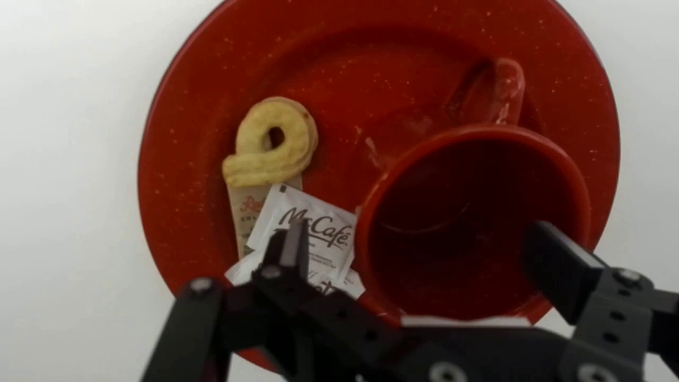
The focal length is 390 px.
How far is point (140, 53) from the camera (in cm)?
20.3
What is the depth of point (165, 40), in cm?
20.2
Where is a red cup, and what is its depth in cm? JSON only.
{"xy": [456, 182], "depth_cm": 23.1}
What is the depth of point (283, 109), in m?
0.199
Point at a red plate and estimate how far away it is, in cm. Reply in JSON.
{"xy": [362, 57], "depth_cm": 20.8}
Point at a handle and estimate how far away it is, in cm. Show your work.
Location: (486, 100)
Opposite edges: (454, 91), (524, 91)
Size in the image = 524 - 454 = 70 px
Physical size: about 3.6 cm
Depth = focal length * physical size / size in the image = 390 * 3.6 / 70 = 20.1 cm
